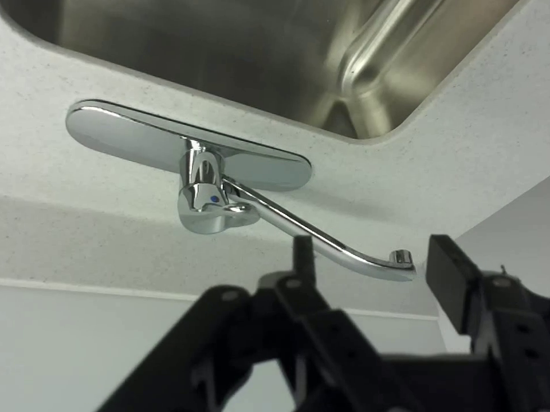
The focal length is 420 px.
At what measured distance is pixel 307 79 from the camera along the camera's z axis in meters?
0.540

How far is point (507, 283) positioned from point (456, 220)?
536 mm

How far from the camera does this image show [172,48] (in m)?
0.451

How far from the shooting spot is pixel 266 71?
517mm

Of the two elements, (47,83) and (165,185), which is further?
(165,185)

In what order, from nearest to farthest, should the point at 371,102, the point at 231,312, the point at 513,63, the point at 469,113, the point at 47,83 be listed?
the point at 231,312
the point at 47,83
the point at 513,63
the point at 469,113
the point at 371,102

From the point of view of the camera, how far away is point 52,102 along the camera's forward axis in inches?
14.97

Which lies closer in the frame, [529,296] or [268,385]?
[529,296]

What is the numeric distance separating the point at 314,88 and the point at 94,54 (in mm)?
266

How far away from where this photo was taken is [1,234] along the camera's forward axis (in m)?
0.448

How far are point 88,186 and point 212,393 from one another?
16.75 inches

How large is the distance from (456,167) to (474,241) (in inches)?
10.58

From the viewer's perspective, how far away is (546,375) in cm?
7.8

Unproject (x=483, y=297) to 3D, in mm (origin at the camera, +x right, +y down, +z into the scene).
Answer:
(59, 26, 116)

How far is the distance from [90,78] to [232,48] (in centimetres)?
19.0

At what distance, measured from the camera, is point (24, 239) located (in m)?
0.455

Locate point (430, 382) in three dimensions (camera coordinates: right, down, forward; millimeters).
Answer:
(33, 37, 87)

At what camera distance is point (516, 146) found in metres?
0.492

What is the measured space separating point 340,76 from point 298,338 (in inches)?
19.38

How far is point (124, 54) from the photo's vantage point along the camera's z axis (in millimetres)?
405

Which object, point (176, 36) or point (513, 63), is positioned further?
point (176, 36)

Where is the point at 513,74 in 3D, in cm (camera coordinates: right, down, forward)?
(23.3, -12.9, 40.3)

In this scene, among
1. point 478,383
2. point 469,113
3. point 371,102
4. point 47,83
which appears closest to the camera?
point 478,383
